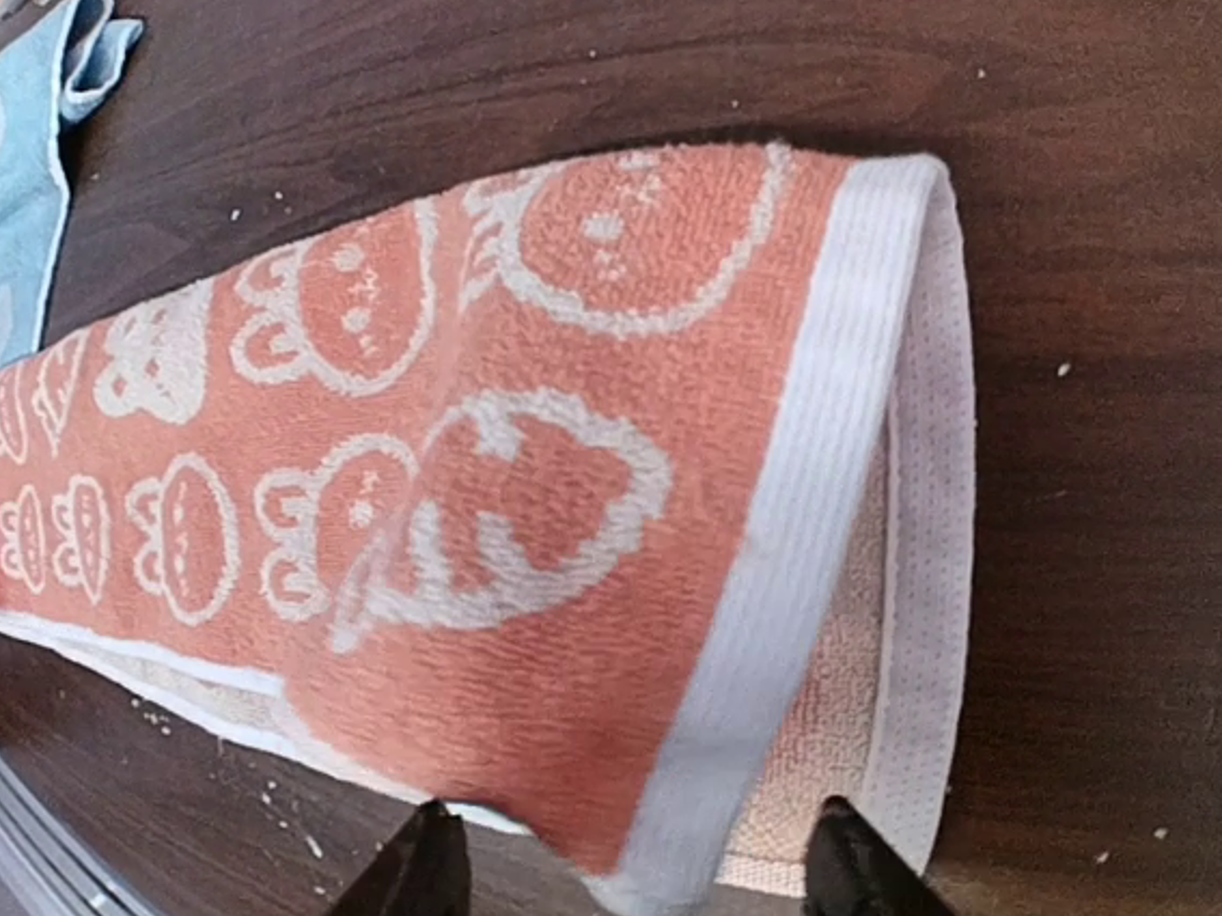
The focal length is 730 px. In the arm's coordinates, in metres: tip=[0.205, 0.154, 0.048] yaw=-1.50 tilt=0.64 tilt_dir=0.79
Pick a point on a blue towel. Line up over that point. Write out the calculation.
Blue towel: pixel (18, 203)
Going straight down, the gripper lands at: (641, 829)
Gap right in the picture ≈ -0.335 m
Gap up in the picture ≈ 0.188 m
Picture right, in the arm's axes = (cos(yaw), sin(yaw)) = (cos(-1.50), sin(-1.50)) = (0.071, -0.997)
Picture up, in the arm's axes = (-sin(yaw), cos(yaw)) = (0.997, 0.071)
Move = gap right × picture right + gap up × picture up = -0.335 × (0.071, -0.997) + 0.188 × (0.997, 0.071) = (0.164, 0.347) m
New position = tip + move = (0.205, 0.154) + (0.164, 0.347) = (0.369, 0.501) m
Length of the move = √(0.164² + 0.347²) = 0.384 m
Lined up before moving (within 0.02 m)? 0.384 ≥ 0.02, so no
